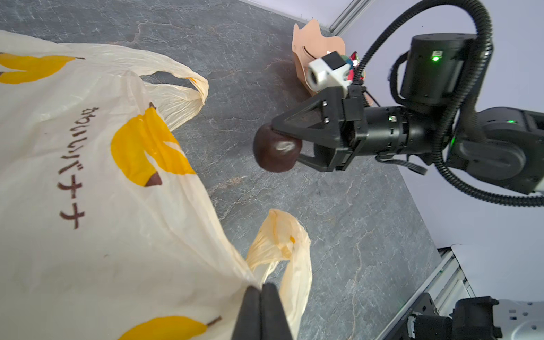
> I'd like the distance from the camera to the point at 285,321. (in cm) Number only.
7.5
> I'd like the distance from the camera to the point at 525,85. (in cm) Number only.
53.9
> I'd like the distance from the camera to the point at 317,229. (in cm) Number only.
42.8
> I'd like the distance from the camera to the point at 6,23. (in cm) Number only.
25.7
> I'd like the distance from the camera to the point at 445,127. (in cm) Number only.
26.2
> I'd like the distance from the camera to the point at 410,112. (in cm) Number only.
27.9
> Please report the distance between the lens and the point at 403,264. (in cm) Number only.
53.6
